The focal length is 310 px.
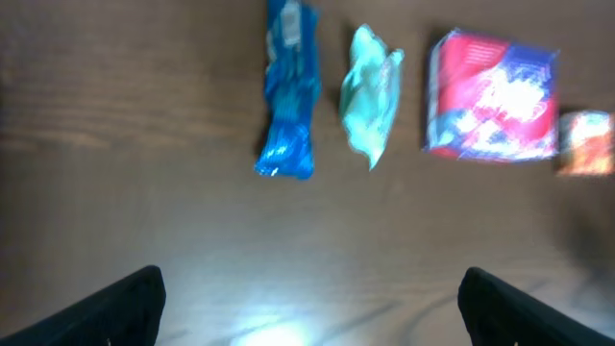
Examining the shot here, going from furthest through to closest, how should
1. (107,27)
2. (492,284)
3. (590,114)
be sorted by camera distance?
(590,114) → (107,27) → (492,284)

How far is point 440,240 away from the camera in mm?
354

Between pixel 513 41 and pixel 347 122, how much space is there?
266 mm

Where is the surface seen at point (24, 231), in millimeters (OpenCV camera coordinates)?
(-251, 50, 272)

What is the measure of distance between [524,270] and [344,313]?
230 mm

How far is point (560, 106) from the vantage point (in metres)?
0.40

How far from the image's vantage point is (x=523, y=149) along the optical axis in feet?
1.04

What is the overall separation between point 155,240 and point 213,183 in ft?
0.25

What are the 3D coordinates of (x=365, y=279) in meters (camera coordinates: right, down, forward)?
(0.059, 0.113, 0.334)

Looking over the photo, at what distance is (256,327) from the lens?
0.31 m

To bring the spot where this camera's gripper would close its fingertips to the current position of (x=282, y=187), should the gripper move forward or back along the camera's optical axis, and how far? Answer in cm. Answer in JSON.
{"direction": "forward", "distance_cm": 22.5}

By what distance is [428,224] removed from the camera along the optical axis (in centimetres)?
35.2

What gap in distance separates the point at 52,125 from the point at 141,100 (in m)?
0.08

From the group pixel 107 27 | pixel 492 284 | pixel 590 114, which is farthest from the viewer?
pixel 590 114

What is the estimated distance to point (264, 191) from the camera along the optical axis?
317 millimetres

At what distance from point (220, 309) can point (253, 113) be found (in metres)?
0.20

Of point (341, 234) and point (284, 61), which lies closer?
point (284, 61)

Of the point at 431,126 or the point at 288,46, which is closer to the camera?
the point at 288,46

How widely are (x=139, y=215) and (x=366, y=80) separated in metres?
0.25

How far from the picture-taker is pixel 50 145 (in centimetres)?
27.9

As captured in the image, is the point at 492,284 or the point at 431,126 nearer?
the point at 492,284

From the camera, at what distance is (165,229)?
0.29m

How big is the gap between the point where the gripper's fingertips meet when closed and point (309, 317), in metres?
0.25

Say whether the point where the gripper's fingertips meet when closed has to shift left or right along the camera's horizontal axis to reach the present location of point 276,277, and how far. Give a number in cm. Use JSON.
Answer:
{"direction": "left", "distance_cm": 3.4}

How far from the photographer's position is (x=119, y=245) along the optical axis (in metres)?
0.29

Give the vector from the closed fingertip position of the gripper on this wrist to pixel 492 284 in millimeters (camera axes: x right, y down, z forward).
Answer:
(48, -5, -15)

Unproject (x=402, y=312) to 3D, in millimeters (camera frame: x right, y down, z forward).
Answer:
(100, 152, 340)
